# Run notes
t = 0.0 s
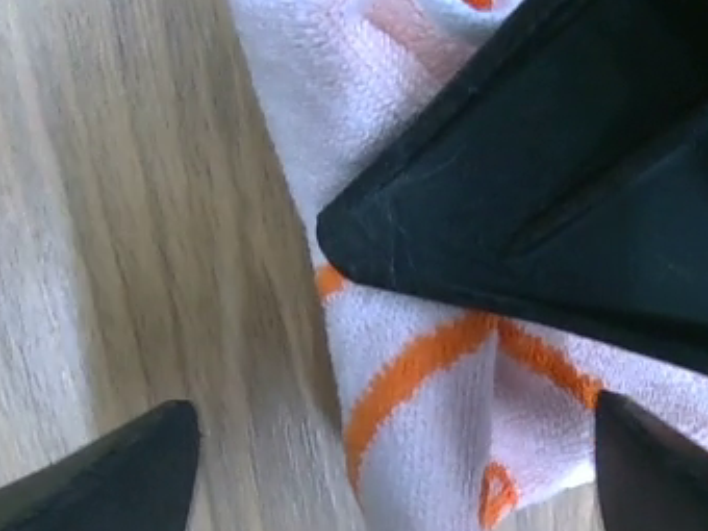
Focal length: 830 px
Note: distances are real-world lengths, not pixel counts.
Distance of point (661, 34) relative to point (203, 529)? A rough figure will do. About 5 inches.
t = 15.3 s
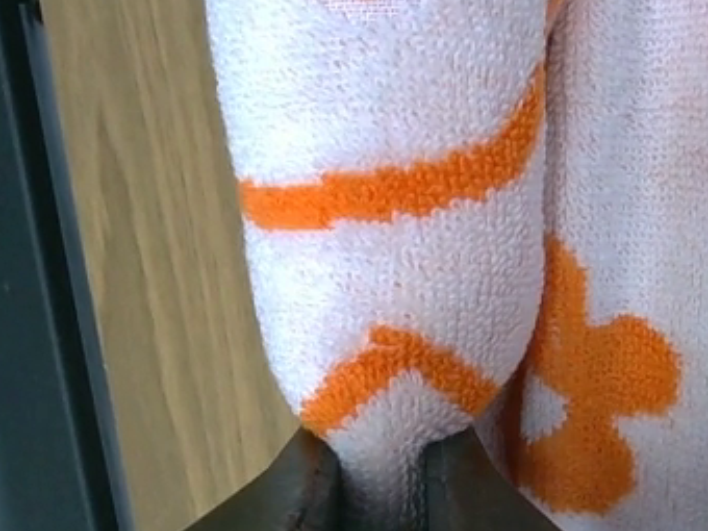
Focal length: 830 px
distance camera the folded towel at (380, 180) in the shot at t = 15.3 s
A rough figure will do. About 4 inches.
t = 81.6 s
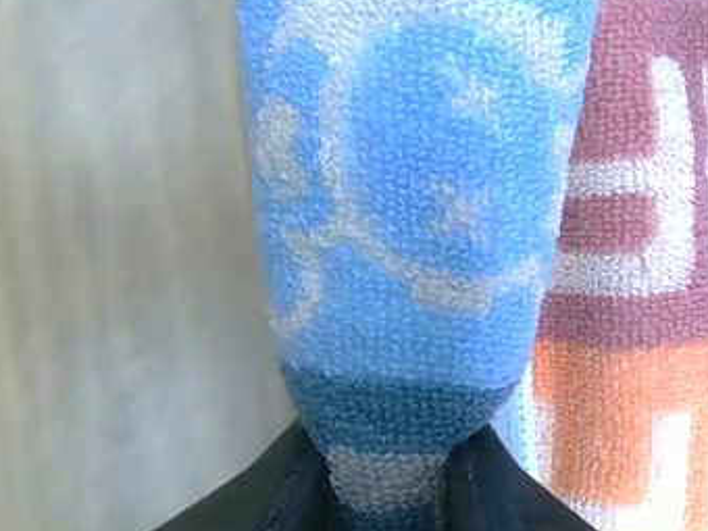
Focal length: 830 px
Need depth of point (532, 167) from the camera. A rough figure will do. About 4 inches.
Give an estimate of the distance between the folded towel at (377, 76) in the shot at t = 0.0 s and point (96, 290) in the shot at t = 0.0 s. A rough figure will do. About 3 inches.
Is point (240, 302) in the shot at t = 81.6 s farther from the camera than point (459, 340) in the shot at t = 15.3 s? Yes.
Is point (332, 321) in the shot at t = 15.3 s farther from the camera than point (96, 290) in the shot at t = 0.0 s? No.
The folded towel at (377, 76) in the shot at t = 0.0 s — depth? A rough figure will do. About 5 inches.
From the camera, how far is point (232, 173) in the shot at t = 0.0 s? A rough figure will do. About 6 inches.
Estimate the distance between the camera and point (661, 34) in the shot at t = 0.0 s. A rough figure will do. About 4 inches.
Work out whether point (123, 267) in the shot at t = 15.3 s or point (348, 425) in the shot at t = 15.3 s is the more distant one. Point (123, 267) in the shot at t = 15.3 s.
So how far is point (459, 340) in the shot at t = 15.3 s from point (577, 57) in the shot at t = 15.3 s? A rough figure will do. About 2 inches.
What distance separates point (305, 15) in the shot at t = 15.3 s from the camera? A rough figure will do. About 4 inches.
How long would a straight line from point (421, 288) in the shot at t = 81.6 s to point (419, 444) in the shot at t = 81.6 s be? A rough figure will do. About 1 inch.
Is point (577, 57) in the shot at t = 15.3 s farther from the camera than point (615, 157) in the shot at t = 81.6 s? No.
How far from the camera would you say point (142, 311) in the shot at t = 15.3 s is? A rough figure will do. About 9 inches.
